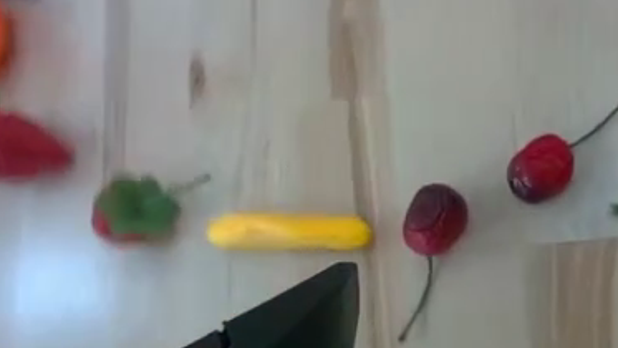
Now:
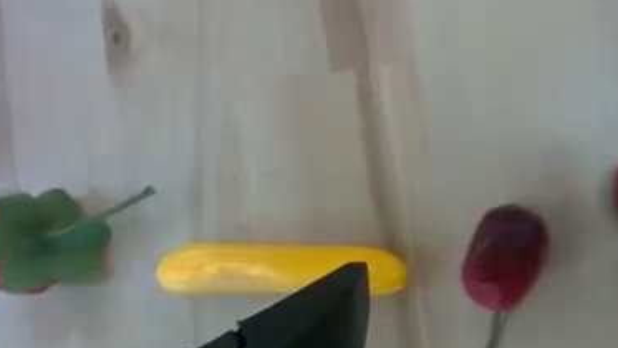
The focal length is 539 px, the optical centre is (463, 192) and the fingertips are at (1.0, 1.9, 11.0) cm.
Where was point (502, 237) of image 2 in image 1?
[428, 201]
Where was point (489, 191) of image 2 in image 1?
[429, 177]
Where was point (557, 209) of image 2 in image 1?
[475, 190]
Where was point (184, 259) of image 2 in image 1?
[226, 223]
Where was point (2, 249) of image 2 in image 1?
[113, 211]
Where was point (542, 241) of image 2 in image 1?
[460, 209]
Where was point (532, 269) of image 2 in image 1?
[453, 228]
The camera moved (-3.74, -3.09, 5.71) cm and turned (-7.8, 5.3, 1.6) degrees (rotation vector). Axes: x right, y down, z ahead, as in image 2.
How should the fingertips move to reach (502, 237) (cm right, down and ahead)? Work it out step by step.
Same point in image 1: (428, 201)
Lens distortion: small
Corrected for the turn = (428, 201) rotated by (7.8, -5.3, -1.6) degrees = (376, 129)
Shift in x = 376 - 502 = -126 px
Pixels from centre = 376 - 463 = -87 px
Depth = (focal length * move right - pixels from centre * move ahead) / shift = (539 * (-3.74) - (-87) * 5.71) / (-126) = (-2015.86 - (-496.77)) / (-126) = -1519.09 / (-126) = 12.1 cm
Right of the camera = (x - centre x) * depth / focal length = (502 - 463) * 12.1 / 539 = 0.9 cm
Down from the camera = (y - centre y) * depth / focal length = (237 - 192) * 12.1 / 539 = 1.0 cm
Offset = (right, down, depth) - fingertips = (0.9, 1.0, 12.1) - (1.0, 1.9, 11.0) = (-0.1, -0.9, 1.1) cm
If I closed now, would that point be between the fingertips? maybe
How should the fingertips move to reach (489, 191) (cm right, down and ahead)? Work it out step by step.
Same point in image 1: (429, 177)
Lens distortion: small
Corrected for the turn = (429, 177) rotated by (7.8, -5.3, -1.6) degrees = (376, 104)
Shift in x = 376 - 489 = -113 px
Pixels from centre = 376 - 463 = -87 px
Depth = (focal length * move right - pixels from centre * move ahead) / shift = (539 * (-3.74) - (-87) * 5.71) / (-113) = (-2015.86 - (-496.77)) / (-113) = -1519.09 / (-113) = 13.4 cm
Right of the camera = (x - centre x) * depth / focal length = (489 - 463) * 13.4 / 539 = 0.6 cm
Down from the camera = (y - centre y) * depth / focal length = (191 - 192) * 13.4 / 539 = 0.0 cm
Offset = (right, down, depth) - fingertips = (0.6, 0.0, 13.4) - (1.0, 1.9, 11.0) = (-0.4, -1.9, 2.4) cm
If I closed now, would that point be between the fingertips? no
